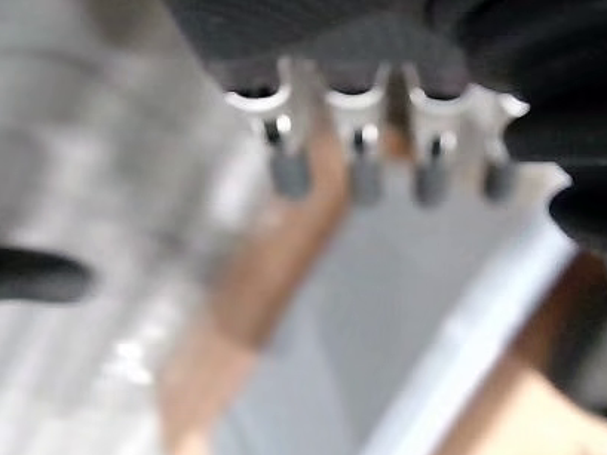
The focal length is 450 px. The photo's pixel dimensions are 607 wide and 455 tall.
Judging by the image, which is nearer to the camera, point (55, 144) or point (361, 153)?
point (361, 153)

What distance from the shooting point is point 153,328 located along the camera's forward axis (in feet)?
2.282

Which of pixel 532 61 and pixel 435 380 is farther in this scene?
pixel 435 380

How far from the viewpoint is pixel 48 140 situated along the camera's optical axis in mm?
568

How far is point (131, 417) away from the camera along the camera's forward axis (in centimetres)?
73.8

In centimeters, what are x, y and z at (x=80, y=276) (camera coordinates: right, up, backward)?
(-27.7, -6.6, -62.5)

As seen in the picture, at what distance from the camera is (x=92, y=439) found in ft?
2.382

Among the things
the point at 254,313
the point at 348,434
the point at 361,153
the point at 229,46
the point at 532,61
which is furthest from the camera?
the point at 254,313

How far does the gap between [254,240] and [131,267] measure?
0.585 ft

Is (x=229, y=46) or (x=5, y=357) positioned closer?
(x=229, y=46)

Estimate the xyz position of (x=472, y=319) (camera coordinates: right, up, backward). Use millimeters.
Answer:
(107, -58, -269)

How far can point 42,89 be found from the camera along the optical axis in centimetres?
55.1

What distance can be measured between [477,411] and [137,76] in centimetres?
51.3

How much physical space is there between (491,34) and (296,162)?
11.4 centimetres

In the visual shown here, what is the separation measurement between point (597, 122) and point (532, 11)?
0.052 ft

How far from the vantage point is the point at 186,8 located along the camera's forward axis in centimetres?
8.5

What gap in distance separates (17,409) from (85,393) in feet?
0.260

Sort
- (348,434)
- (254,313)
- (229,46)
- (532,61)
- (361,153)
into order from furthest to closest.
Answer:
(254,313) > (348,434) > (361,153) > (229,46) > (532,61)

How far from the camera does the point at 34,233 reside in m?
0.593

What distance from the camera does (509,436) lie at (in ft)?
0.890

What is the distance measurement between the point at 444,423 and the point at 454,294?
0.087m

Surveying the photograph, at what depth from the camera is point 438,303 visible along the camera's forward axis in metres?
0.307

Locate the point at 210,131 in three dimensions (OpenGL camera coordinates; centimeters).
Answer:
(-11.4, 12.0, -62.7)
